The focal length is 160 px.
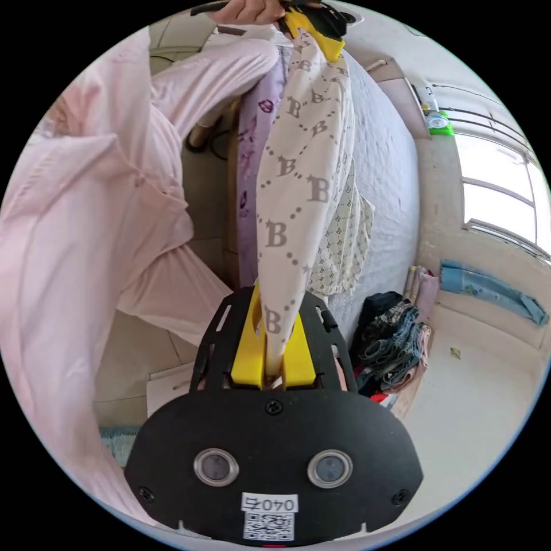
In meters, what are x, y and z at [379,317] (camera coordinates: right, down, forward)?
(0.491, 0.164, 0.672)

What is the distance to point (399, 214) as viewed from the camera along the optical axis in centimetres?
80.5

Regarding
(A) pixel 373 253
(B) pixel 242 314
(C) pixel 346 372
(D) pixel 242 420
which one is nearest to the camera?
(D) pixel 242 420

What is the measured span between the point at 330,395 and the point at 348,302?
60.9cm

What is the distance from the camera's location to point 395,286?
3.507ft

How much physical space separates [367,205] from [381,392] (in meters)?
0.765

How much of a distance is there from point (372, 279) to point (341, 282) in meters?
0.368

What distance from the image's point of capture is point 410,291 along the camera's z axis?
1295 mm

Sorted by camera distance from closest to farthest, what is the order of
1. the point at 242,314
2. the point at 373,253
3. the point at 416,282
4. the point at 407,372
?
the point at 242,314 → the point at 407,372 → the point at 373,253 → the point at 416,282

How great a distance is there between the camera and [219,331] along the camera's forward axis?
7.7 cm

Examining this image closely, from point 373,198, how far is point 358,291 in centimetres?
39.8

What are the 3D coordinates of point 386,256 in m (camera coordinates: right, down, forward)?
(0.616, -0.148, 0.775)

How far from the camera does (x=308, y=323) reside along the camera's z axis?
0.083m

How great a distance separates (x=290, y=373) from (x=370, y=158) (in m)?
0.783

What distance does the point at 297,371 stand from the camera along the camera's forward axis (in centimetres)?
6.1

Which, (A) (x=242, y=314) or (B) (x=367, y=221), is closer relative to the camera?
(A) (x=242, y=314)

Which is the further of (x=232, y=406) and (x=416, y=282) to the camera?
(x=416, y=282)

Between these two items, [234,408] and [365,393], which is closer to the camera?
[234,408]

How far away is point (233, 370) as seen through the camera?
0.061 metres

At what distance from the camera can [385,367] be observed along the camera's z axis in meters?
0.538

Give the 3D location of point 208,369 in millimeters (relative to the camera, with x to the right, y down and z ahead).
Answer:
(-30, 38, 62)

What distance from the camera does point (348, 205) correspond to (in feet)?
1.189

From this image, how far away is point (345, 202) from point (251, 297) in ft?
1.269
